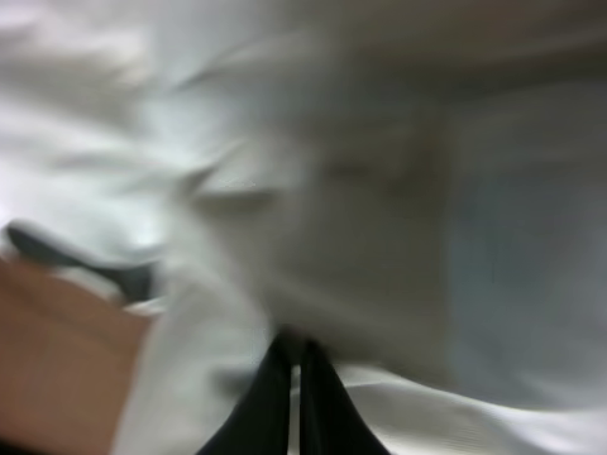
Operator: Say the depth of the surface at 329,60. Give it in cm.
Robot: 10.0 cm
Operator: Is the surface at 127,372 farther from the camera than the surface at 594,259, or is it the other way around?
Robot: the surface at 127,372
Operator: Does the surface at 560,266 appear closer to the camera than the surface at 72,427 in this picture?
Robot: yes
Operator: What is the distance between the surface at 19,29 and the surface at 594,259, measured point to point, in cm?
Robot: 16.6 cm
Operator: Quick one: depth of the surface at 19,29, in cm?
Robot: 10.5 cm
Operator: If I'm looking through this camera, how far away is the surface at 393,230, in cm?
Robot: 11.9 cm
